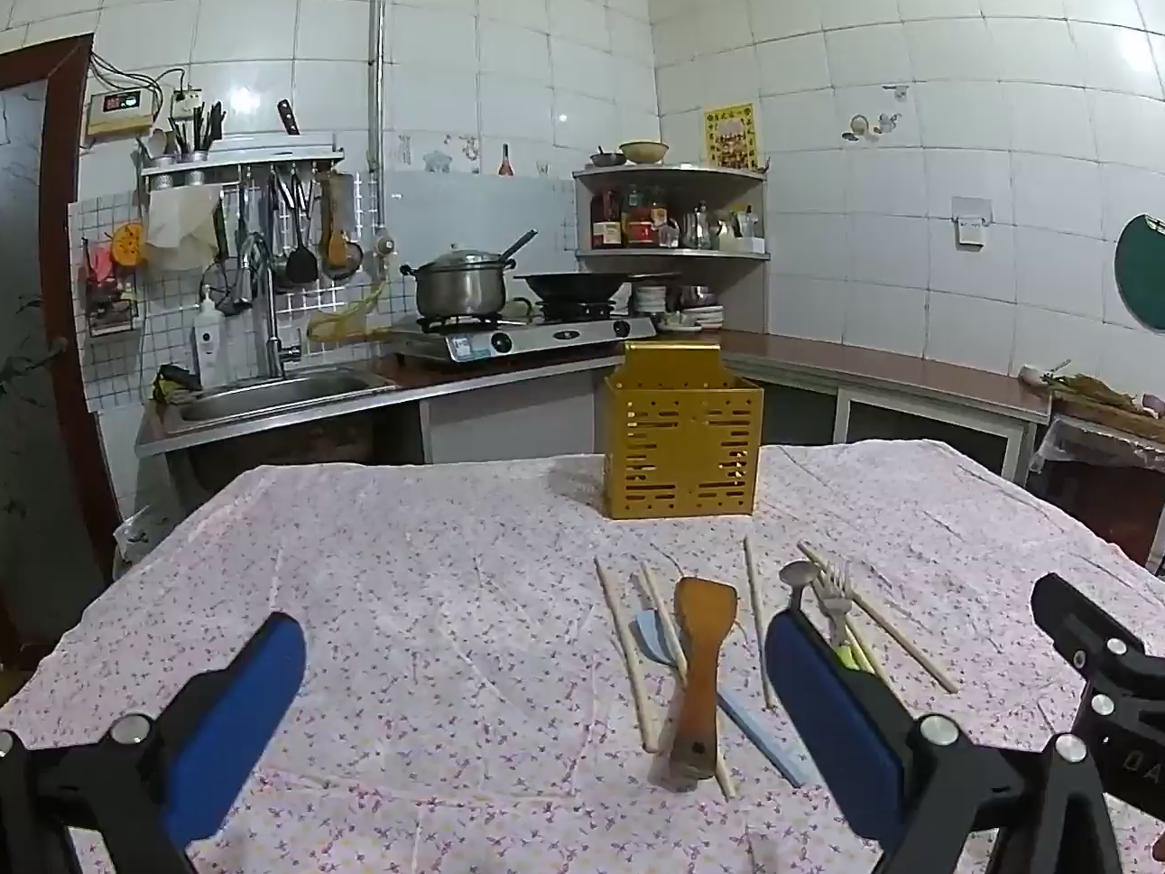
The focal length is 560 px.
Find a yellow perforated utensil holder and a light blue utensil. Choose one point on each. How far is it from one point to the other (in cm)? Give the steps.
Yellow perforated utensil holder: pixel (680, 444), depth ≈ 51.5 cm
Light blue utensil: pixel (748, 720), depth ≈ 26.6 cm
Gap in the image plane ≈ 15.6 cm
Depth gap = 51.5 - 26.6 = 24.9 cm
Distance = √(gap in the image plane² + depth gap²) = √(15.6² + 24.9²) = 29.4 cm
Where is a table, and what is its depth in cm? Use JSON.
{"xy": [396, 580], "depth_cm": 43.4}
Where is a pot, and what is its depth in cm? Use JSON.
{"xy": [464, 282], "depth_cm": 136.7}
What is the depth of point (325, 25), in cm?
126.4
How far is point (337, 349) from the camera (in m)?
1.565
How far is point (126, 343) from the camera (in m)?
1.205
